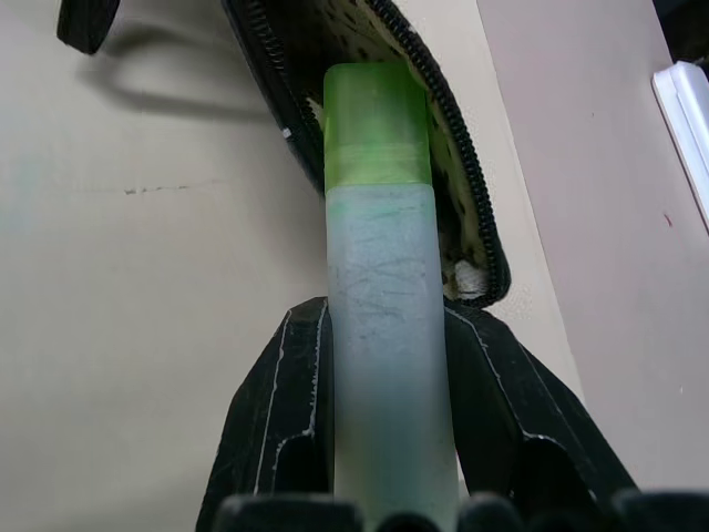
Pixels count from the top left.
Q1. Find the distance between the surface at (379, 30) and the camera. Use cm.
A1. 8.9cm

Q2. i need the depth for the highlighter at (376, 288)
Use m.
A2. 0.088m

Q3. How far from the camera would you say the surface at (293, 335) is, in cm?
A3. 7.7cm

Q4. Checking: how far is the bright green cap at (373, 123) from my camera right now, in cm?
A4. 9.5cm

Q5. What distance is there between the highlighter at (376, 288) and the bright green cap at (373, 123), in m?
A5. 0.036m

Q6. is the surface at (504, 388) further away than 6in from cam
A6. no

